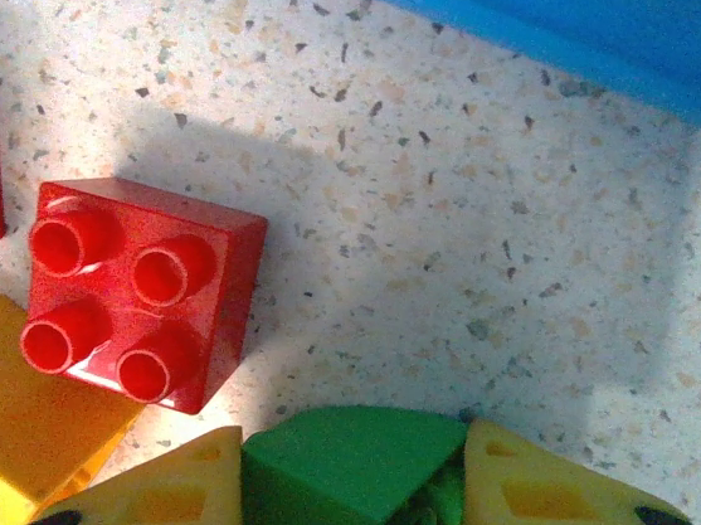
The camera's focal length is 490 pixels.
Along the camera's viewing axis, the green brick at x=345, y=463 is 3.0 in out.
Along the camera's viewing axis, the red brick at x=137, y=295 is 3.0 in out.
Along the camera's viewing axis, pixel x=431, y=353 is 3.6 in out.
